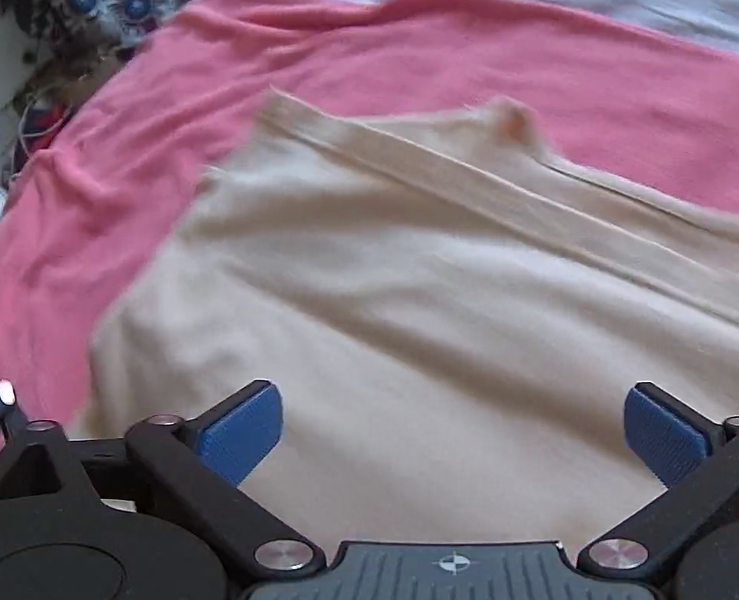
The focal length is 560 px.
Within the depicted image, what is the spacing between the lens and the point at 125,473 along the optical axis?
82 millimetres

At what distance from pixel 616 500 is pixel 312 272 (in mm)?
152

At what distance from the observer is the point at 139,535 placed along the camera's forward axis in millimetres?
61

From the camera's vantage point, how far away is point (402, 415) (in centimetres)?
20.0

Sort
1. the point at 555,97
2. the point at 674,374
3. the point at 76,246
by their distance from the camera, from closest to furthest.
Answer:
the point at 674,374 < the point at 555,97 < the point at 76,246

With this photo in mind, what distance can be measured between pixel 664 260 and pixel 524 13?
17.0 cm

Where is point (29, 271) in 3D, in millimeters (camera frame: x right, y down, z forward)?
(-238, -14, 340)

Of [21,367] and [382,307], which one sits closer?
[382,307]

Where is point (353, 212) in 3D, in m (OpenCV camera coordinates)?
(-0.007, -0.039, 0.249)

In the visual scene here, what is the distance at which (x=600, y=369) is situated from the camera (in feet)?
0.594

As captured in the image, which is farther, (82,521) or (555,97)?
(555,97)

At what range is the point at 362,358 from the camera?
0.713 ft

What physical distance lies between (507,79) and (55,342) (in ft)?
0.971

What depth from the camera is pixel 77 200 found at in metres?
0.348

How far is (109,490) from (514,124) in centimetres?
21.5

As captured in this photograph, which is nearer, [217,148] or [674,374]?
[674,374]

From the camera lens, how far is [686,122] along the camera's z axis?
211 millimetres

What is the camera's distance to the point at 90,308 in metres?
0.301

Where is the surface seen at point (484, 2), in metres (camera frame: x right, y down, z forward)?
(0.062, -0.168, 0.283)

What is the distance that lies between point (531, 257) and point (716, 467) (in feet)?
0.487

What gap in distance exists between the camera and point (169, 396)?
23.0cm

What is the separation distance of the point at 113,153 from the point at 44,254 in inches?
3.40

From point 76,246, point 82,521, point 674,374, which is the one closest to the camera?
point 82,521
